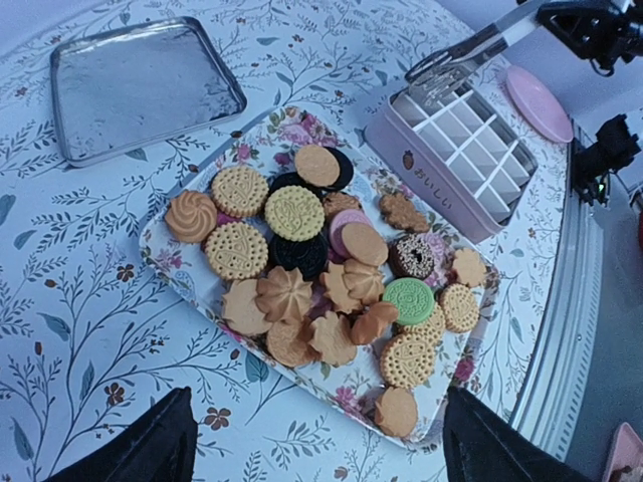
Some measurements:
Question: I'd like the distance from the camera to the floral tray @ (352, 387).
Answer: 24.9 cm.

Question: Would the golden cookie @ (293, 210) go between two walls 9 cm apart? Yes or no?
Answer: Yes.

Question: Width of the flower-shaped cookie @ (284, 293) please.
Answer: 3.8 cm.

